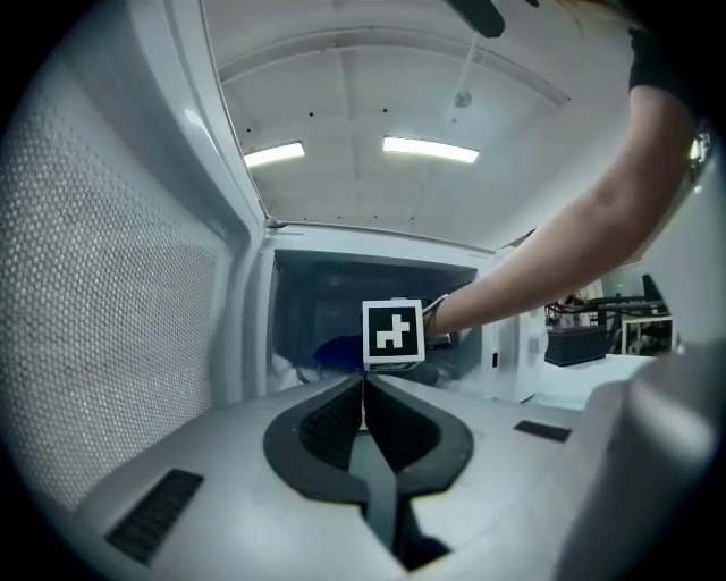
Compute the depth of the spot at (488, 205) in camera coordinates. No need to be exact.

Close to 309 cm.

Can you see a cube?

Yes

